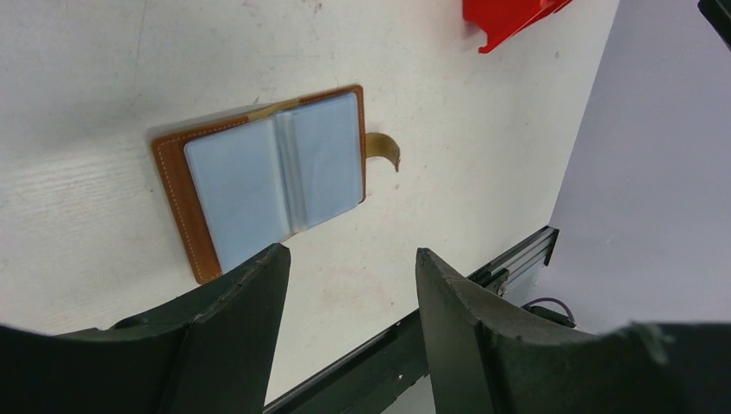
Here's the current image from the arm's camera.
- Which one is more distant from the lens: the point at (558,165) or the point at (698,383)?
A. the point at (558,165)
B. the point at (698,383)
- A
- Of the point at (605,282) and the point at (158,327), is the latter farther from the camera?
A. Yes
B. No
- B
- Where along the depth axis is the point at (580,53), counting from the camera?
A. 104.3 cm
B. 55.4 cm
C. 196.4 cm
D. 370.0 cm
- B
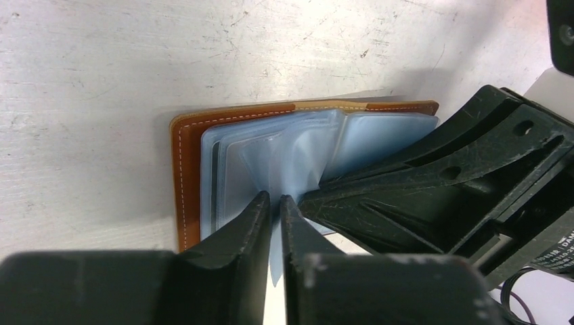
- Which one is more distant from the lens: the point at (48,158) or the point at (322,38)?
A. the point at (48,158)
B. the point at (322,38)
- B
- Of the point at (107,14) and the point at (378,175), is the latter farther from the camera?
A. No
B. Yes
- B
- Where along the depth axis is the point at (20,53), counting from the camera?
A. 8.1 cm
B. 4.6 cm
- A
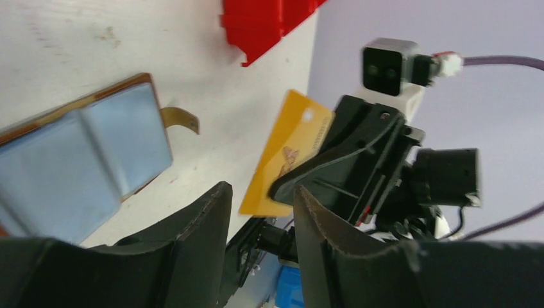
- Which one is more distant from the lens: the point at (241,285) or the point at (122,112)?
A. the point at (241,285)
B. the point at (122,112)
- A
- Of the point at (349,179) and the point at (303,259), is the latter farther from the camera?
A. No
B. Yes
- A
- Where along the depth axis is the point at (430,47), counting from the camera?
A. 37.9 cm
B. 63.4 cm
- B
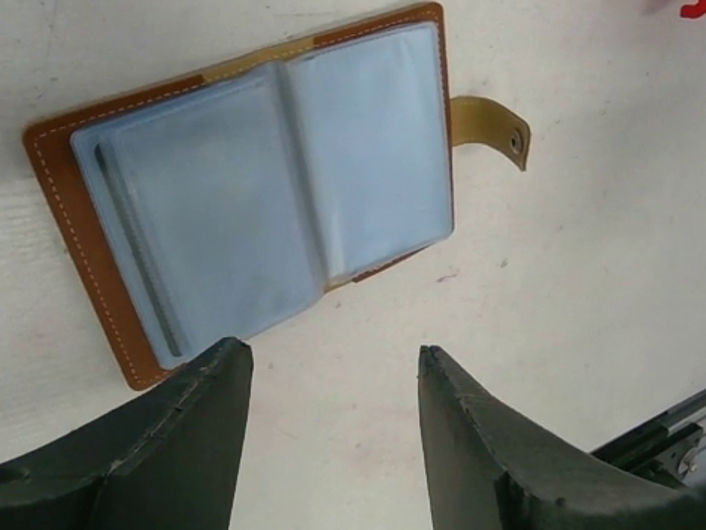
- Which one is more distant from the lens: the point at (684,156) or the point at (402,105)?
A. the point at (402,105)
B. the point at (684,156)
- B
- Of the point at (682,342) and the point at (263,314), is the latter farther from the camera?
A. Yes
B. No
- B
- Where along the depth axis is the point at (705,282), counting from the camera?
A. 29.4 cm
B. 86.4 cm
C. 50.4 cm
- C
